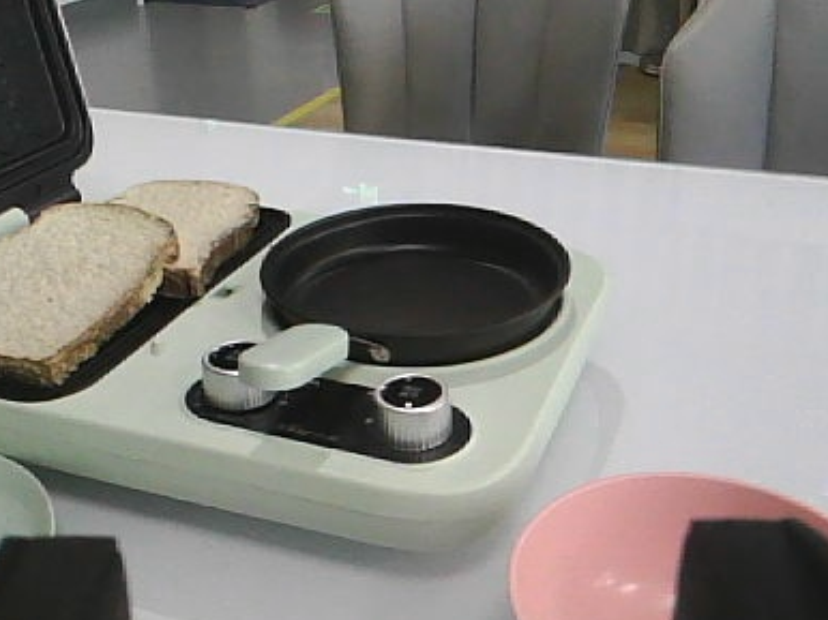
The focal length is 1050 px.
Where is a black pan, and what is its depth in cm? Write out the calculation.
Location: (430, 286)
Endpoints: (262, 284), (565, 284)
Span in pixels = 565 − 262 = 303 px
Physical span ≈ 15.7 cm
Distance from the camera = focal length × physical span ÷ span in pixels = 1050 × 15.7 ÷ 303 = 54.4 cm
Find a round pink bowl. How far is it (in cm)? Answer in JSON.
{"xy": [595, 561], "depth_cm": 40.7}
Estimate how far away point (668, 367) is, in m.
0.606
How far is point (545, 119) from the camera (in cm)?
181.0
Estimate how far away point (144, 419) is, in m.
0.469
